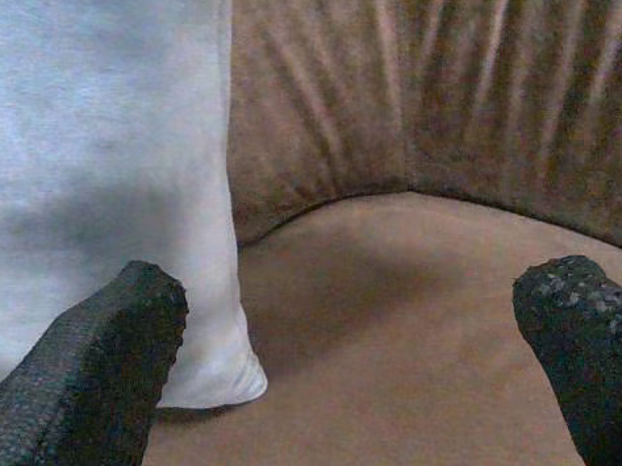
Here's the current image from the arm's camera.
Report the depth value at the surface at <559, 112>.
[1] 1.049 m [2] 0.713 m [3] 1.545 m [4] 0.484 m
4
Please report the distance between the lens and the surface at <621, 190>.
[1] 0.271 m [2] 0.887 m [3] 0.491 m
3
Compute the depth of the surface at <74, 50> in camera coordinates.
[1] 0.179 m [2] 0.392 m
1
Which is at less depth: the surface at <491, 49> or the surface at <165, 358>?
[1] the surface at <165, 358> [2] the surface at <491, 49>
1
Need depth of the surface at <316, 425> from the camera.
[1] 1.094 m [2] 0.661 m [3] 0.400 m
3
